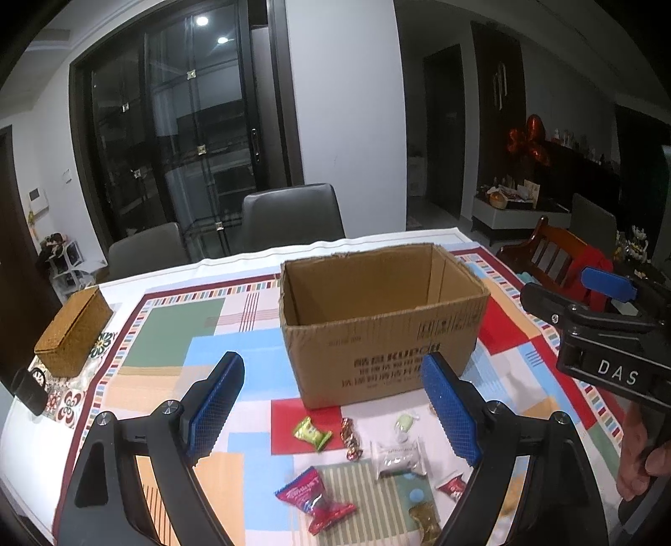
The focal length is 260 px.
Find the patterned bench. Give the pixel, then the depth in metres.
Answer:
(176, 332), 0.468 metres

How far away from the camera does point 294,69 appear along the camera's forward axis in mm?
963

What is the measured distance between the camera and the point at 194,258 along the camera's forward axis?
1655mm

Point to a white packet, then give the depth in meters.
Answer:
(396, 456), 0.232 meters

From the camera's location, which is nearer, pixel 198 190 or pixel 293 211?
pixel 293 211

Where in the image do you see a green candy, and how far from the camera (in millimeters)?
[311, 434], 278 millimeters

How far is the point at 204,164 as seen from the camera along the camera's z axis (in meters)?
1.294

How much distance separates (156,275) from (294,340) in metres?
0.703

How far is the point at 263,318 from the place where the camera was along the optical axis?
1.596 feet

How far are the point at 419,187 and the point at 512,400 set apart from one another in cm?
360.5

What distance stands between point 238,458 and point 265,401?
95 mm

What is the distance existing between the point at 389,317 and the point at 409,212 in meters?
2.995

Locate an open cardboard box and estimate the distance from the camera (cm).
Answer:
(378, 332), 24.9 cm

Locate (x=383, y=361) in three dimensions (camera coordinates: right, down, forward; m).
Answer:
(0.057, 0.084, 0.274)

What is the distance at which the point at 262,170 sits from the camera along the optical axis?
4.433ft

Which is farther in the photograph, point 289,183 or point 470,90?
point 470,90

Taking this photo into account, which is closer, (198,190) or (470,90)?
(198,190)

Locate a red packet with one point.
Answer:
[317, 500]

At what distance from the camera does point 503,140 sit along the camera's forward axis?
1.851 m

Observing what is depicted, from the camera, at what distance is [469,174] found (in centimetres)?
226.6

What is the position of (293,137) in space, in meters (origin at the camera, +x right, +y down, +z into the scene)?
(-0.205, -0.781, 1.194)

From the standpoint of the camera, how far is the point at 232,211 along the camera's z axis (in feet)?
4.923
